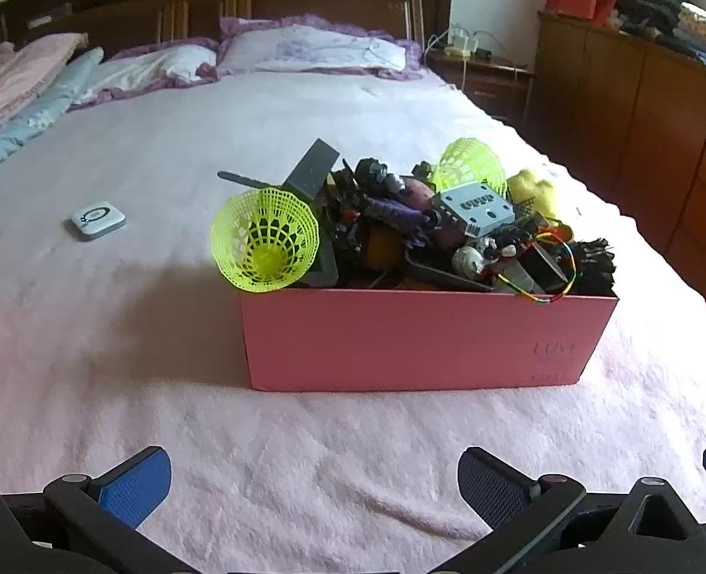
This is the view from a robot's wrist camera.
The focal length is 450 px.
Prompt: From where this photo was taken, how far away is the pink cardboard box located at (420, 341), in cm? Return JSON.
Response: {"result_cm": 30.5}

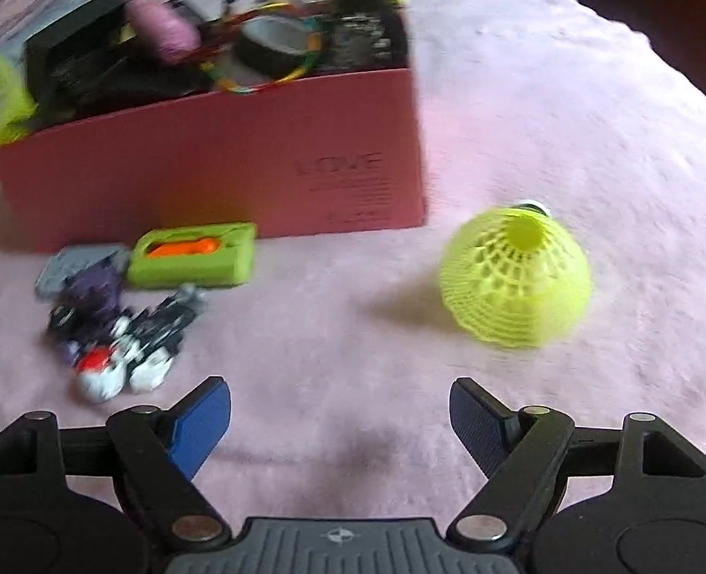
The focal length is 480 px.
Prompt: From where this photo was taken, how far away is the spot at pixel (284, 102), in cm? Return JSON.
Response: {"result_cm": 21.4}

